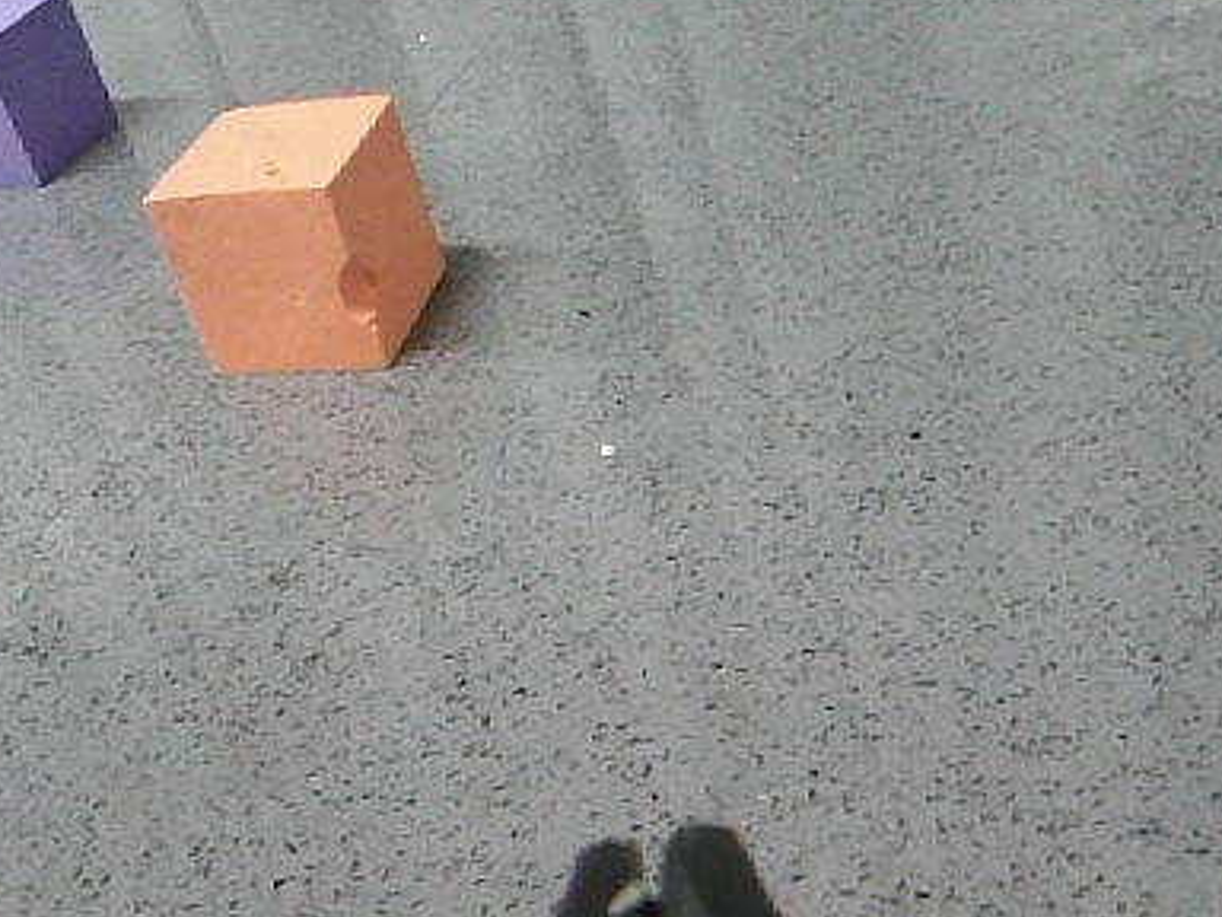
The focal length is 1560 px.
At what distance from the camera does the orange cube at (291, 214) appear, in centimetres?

45.0 cm

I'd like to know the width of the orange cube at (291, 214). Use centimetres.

8.0 cm

